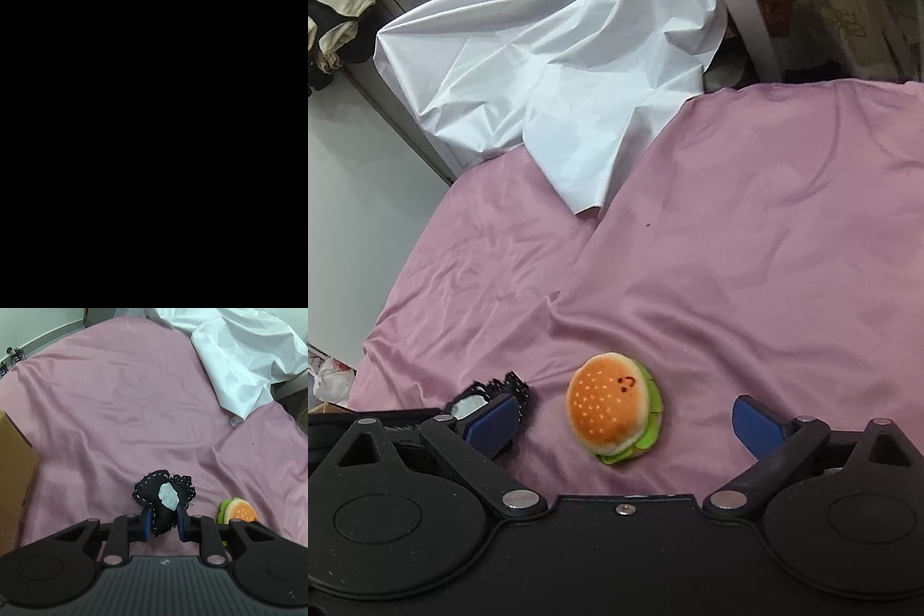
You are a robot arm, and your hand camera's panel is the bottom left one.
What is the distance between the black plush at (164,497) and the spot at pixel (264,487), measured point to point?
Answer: 16.5 cm
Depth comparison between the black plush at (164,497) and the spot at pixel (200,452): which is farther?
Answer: the spot at pixel (200,452)
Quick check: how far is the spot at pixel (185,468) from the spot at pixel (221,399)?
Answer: 13.9 cm
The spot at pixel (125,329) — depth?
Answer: 30.2 cm
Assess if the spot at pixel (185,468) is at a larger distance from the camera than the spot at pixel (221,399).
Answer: no
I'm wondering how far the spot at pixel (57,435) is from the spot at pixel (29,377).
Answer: 13.6 cm
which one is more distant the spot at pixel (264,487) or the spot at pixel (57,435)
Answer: the spot at pixel (264,487)
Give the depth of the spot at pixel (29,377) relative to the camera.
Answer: 19.8 cm
